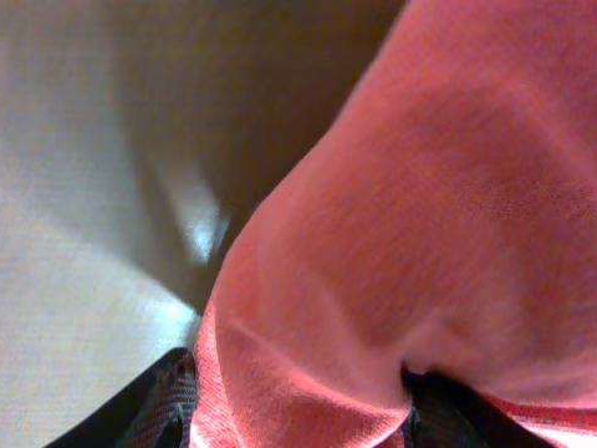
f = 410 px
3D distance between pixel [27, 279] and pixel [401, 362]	9.3 centimeters
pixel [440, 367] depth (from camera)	8.6 centimeters
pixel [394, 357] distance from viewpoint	8.6 centimeters
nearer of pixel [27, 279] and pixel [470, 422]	Pixel [470, 422]
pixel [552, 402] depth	9.7 centimeters
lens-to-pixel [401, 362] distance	8.6 centimeters
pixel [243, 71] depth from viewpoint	8.4 centimeters
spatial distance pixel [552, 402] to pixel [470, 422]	5.2 centimeters
